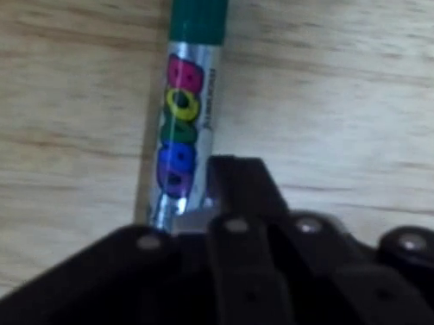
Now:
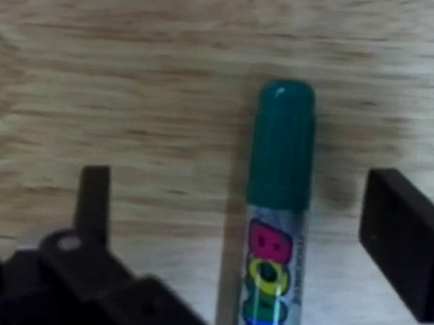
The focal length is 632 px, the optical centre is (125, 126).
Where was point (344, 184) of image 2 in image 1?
[264, 11]
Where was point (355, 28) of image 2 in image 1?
out of view
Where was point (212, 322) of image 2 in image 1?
[136, 127]
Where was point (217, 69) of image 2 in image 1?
out of view
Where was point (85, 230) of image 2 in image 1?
on the gripper
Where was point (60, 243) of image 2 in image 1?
on the gripper
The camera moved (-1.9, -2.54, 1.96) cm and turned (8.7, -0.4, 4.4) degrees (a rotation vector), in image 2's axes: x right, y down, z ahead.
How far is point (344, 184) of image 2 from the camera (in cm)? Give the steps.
In image 1: (264, 11)
Lens distortion: small
Without the rotation = (264, 11) rotated by (-8.7, 0.4, -4.4) degrees = (261, 98)
Shift in y = 98 - 184 = -86 px
Pixels from centre = 98 - 126 = -28 px
Depth = (focal length * move down - pixels from centre * move ahead) / shift = (632 * (-2.54) - (-28) * 1.96) / (-86) = (-1605.28 - (-54.88)) / (-86) = -1550.4 / (-86) = 18.0 cm
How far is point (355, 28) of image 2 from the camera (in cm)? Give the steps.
In image 1: out of view, so can't triangulate
Estimated depth: about 17.7 cm
